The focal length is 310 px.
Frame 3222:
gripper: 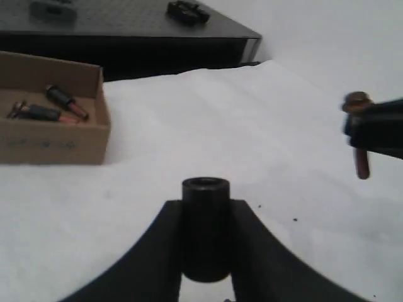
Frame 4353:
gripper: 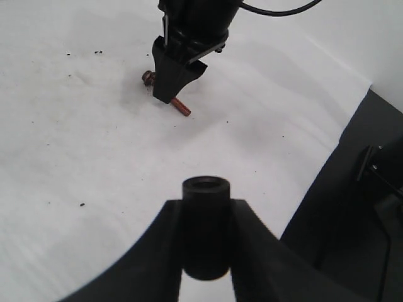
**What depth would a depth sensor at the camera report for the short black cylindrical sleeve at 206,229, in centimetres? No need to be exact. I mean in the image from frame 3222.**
11 cm

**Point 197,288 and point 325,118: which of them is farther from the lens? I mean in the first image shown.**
point 325,118

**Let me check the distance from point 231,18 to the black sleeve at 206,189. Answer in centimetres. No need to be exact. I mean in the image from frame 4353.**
22 cm

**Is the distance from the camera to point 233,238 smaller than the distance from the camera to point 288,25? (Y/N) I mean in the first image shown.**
Y

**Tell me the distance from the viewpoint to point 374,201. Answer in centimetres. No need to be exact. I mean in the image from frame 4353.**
41 cm

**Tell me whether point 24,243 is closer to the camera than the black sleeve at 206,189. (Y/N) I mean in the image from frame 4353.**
N

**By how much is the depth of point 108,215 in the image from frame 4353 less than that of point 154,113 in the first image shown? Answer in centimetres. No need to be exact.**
23 cm

